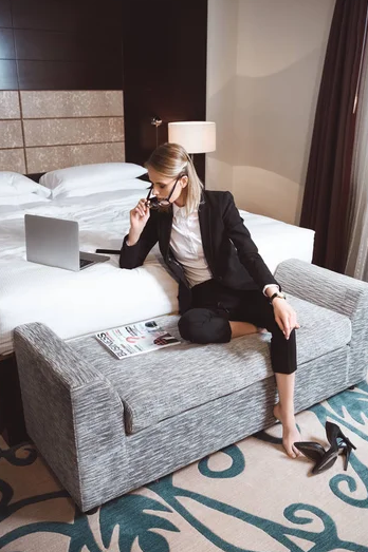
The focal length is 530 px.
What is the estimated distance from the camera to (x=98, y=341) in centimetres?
195

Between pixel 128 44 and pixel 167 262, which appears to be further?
pixel 128 44

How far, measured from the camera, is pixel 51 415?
1.64 metres

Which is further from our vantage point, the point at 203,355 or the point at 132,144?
the point at 132,144

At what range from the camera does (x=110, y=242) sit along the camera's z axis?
2526 mm

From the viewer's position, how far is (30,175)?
11.6ft

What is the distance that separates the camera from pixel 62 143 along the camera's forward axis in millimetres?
3602

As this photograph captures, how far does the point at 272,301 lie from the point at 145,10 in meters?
2.71

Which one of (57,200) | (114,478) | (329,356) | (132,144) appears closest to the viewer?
(114,478)

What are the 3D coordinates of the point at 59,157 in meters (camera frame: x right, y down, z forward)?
(-0.84, -0.81, 3.62)

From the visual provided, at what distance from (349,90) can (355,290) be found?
1437 mm

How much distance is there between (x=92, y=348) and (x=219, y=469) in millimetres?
614

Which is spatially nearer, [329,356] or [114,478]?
[114,478]

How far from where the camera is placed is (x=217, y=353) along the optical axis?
6.25ft

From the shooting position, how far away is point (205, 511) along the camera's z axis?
5.42 feet

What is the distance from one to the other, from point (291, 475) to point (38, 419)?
34.7 inches

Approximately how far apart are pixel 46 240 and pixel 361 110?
6.50ft

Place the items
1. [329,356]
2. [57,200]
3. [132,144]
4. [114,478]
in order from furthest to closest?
[132,144]
[57,200]
[329,356]
[114,478]

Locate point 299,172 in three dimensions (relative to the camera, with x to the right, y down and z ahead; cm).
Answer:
(82, -73, 375)

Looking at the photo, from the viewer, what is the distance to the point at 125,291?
2.07 meters

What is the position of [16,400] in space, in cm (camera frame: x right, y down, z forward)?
(-61, 46, 193)

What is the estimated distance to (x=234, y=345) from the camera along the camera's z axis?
6.45 ft

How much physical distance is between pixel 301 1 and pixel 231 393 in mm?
2829
